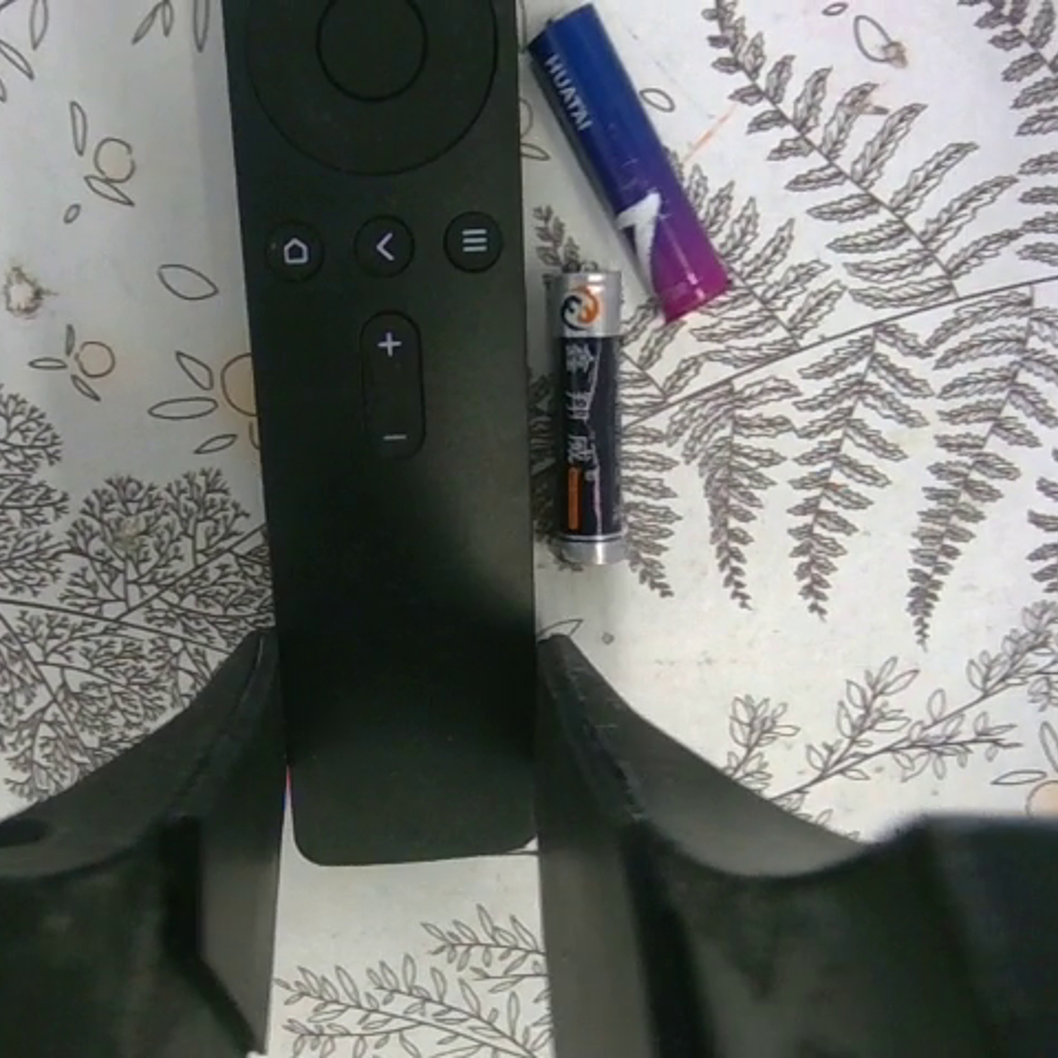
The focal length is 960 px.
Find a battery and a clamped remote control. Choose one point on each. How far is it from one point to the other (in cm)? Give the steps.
Battery: pixel (620, 153), depth ≈ 13.1 cm
Clamped remote control: pixel (373, 98), depth ≈ 11.8 cm
Offset in the image plane ≈ 3.4 cm
Depth offset = 13.1 − 11.8 = 1.3 cm
Straight-line distance = √(offset in the image plane² + depth offset²) = √(3.4² + 1.3²) = 3.6 cm
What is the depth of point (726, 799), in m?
0.08
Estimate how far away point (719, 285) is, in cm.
13.4
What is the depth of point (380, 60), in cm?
11.7
